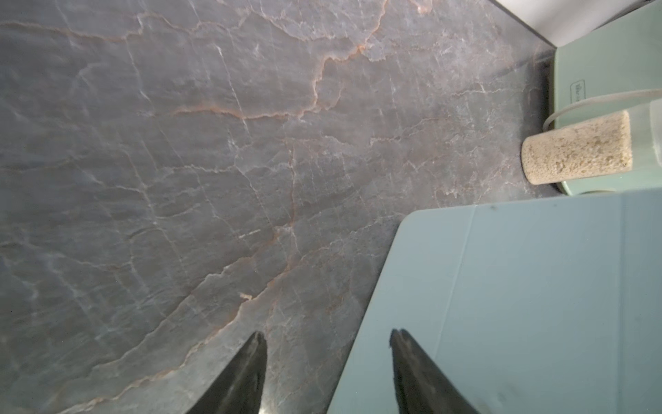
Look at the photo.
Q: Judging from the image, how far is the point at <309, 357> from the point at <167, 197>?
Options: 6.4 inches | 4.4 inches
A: 4.4 inches
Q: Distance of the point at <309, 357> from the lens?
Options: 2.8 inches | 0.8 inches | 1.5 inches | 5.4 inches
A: 5.4 inches
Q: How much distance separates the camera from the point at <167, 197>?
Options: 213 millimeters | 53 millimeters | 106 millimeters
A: 106 millimeters
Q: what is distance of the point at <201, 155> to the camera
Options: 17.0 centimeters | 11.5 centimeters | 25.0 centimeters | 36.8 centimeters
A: 11.5 centimeters
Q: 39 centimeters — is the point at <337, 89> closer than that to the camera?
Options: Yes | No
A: Yes
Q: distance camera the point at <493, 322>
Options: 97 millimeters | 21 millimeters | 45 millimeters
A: 97 millimeters
